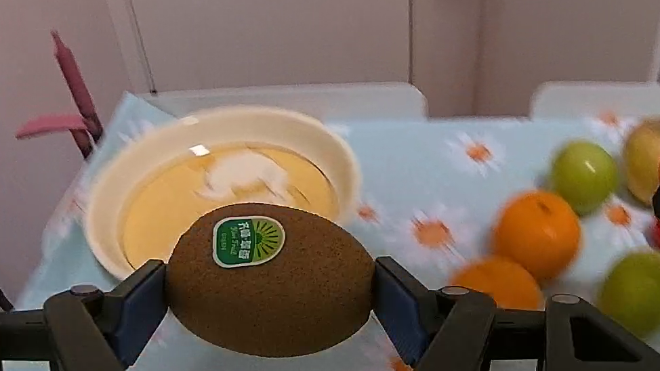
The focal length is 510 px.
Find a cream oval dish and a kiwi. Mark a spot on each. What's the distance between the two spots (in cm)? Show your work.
Cream oval dish: pixel (218, 157), depth ≈ 43.3 cm
Kiwi: pixel (290, 294), depth ≈ 12.9 cm
Gap in the image plane ≈ 6.1 cm
Depth gap = 43.3 - 12.9 = 30.4 cm
Straight-line distance = sqrt(gap in the image plane^2 + depth gap^2) = sqrt(6.1^2 + 30.4^2) = 31.0 cm
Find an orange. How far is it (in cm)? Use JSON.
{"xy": [539, 233], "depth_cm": 27.3}
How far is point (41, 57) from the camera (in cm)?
104.5
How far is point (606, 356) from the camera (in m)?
0.07
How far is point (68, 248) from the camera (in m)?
0.34
